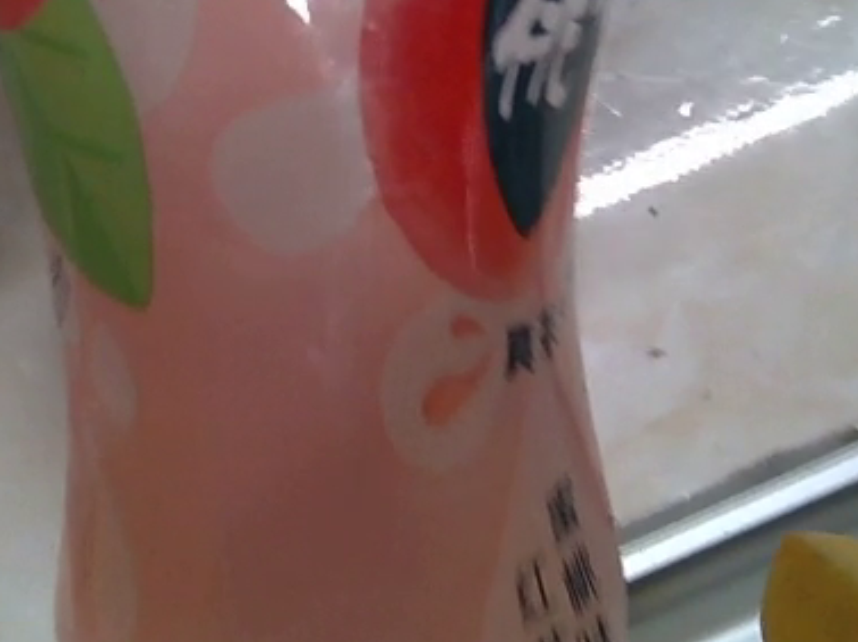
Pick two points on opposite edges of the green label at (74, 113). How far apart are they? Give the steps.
Real span ~ 2.3 cm
Opposite edges: (43, 6), (129, 303)
Span in pixels = sqrt((129 - 43)**2 + (303 - 6)**2) = 309 px
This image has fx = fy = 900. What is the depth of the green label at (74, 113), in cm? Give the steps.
Depth = focal length * real span / span in pixels = 900 * 2.3 / 309 = 6.7 cm
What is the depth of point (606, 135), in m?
0.13
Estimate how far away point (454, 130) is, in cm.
6.7
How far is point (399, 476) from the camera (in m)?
0.07
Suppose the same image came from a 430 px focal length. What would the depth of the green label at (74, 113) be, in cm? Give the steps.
Depth = focal length * real span / span in pixels = 430 * 2.3 / 309 = 3.2 cm
